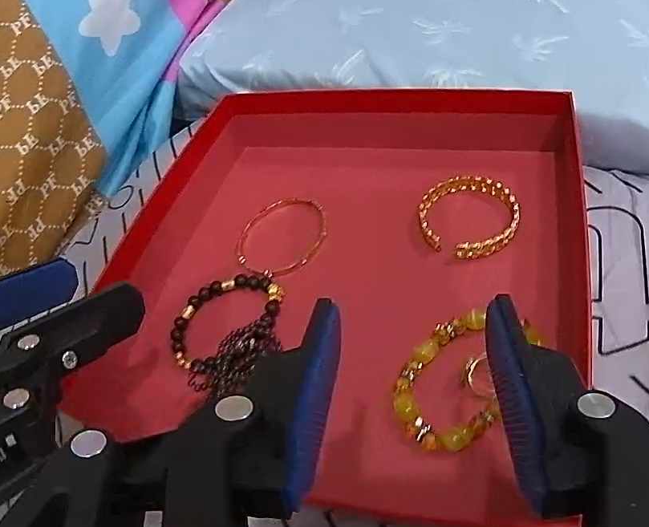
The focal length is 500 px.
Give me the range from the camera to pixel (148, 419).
25 centimeters.
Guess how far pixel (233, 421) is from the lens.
8 centimeters.
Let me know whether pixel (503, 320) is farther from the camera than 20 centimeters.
No.
